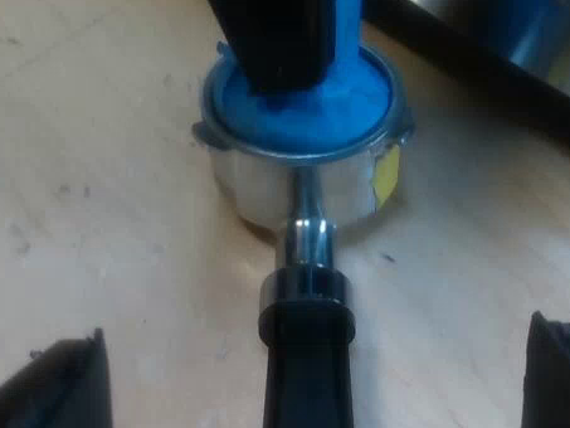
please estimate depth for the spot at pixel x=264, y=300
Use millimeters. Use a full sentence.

The camera's distance to the spot at pixel x=264, y=300 comes out to 207 millimeters.

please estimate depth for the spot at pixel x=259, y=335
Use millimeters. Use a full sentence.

The camera's distance to the spot at pixel x=259, y=335 comes out to 204 millimeters.

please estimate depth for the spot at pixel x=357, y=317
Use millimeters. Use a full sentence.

The camera's distance to the spot at pixel x=357, y=317 comes out to 225 millimeters.

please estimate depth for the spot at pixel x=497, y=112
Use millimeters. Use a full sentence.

The camera's distance to the spot at pixel x=497, y=112 comes out to 278 millimeters.

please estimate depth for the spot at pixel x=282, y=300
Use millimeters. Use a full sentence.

The camera's distance to the spot at pixel x=282, y=300 comes out to 201 millimeters.

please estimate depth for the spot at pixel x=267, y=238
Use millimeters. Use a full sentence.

The camera's distance to the spot at pixel x=267, y=238 comes out to 242 millimeters.

